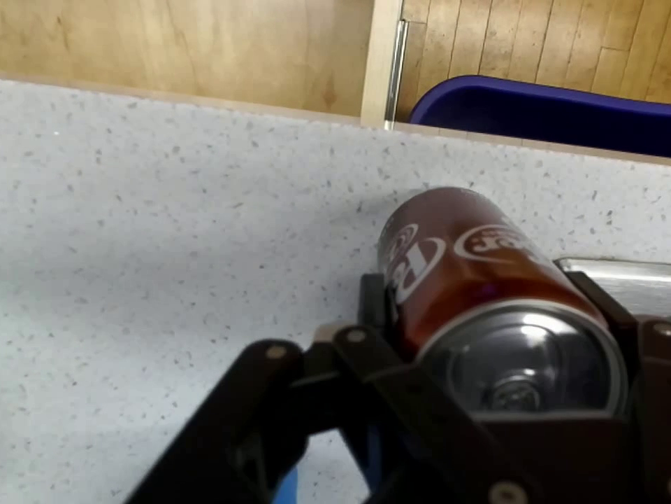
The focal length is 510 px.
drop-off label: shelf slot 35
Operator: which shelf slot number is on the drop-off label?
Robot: The label says shelf slot 35.
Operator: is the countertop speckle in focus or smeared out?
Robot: mostly in focus
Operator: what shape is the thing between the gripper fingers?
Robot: It's a cylinder with a round, rimmed end.
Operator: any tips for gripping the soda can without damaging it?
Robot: Use a light, even squeeze around the middle, since the thin metal wall dents easily.
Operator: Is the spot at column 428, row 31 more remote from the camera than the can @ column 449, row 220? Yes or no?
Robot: yes
